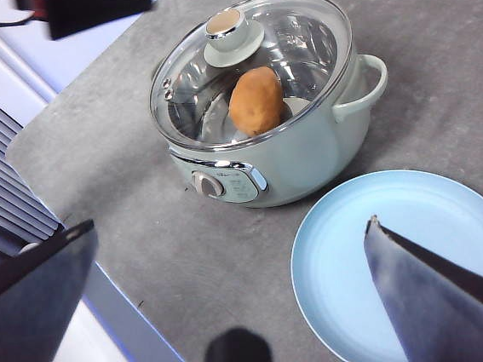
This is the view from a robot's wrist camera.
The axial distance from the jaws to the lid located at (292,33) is 0.38 m.
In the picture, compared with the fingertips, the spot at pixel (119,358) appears lower.
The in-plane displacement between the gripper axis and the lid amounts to 0.07 m to the right and 0.04 m up.
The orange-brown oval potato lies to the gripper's right.
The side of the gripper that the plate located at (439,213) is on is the right.
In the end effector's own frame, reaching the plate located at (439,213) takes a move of 0.21 m to the right, 0.12 m down and 0.22 m forward.
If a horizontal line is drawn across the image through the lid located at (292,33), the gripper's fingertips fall below it.
